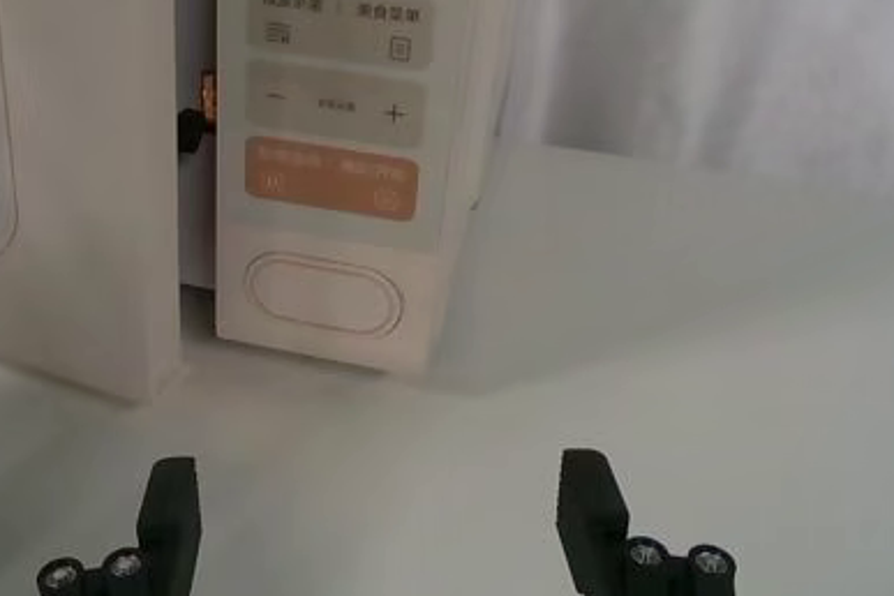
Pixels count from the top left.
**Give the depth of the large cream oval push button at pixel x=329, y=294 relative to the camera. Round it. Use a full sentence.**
In camera coordinates, the large cream oval push button at pixel x=329, y=294 has a depth of 13 inches.

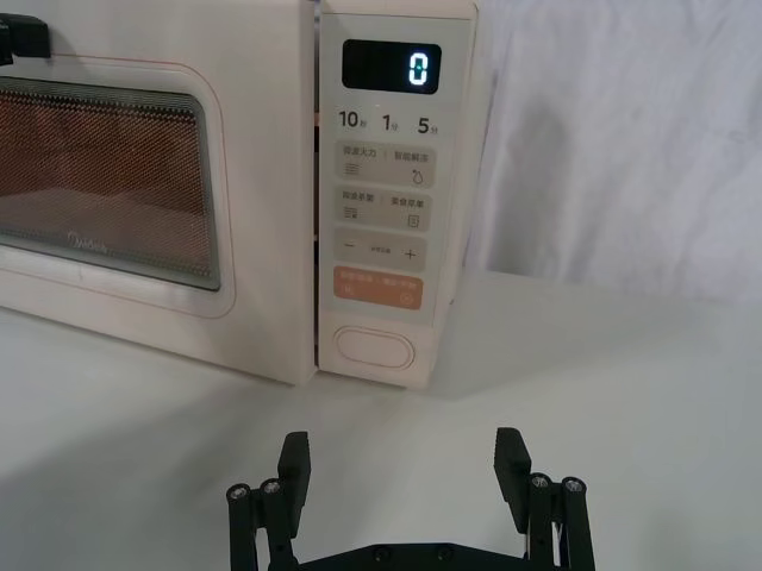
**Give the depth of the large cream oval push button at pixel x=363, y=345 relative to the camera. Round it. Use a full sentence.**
In camera coordinates, the large cream oval push button at pixel x=363, y=345 has a depth of 13 inches.

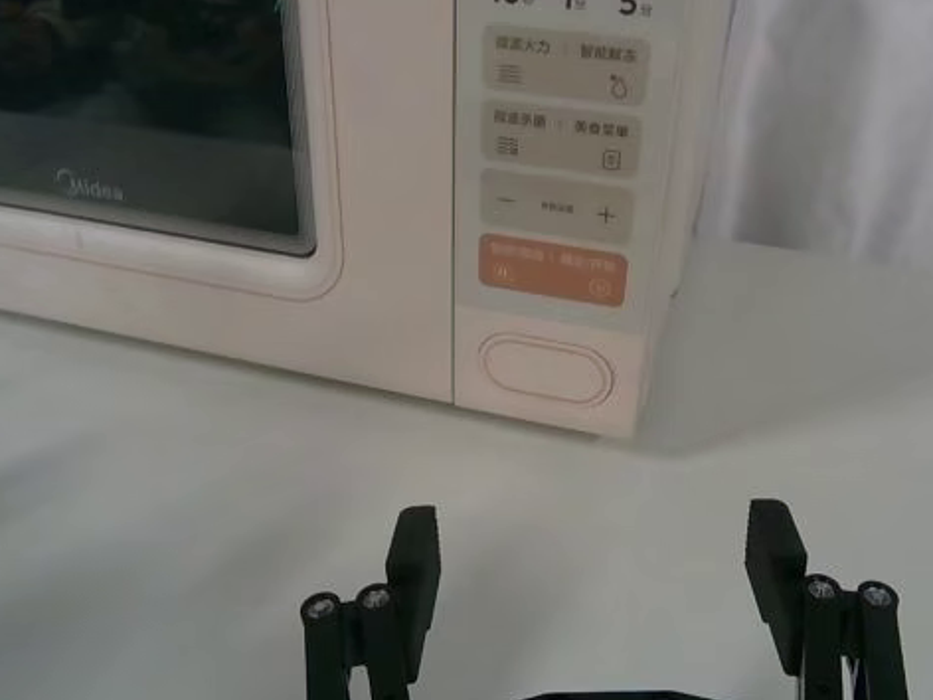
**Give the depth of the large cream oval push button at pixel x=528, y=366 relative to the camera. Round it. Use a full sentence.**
In camera coordinates, the large cream oval push button at pixel x=528, y=366 has a depth of 13 inches.

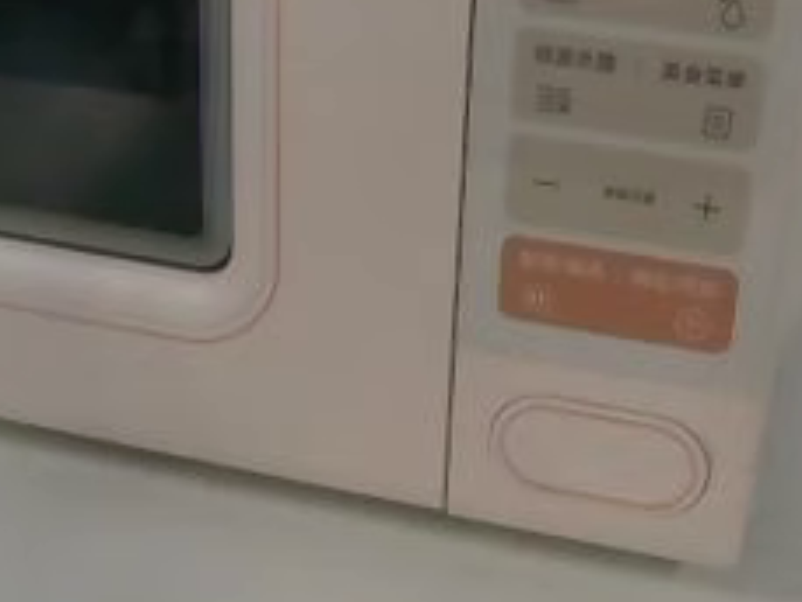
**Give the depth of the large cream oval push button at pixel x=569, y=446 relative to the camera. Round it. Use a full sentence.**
In camera coordinates, the large cream oval push button at pixel x=569, y=446 has a depth of 14 inches.

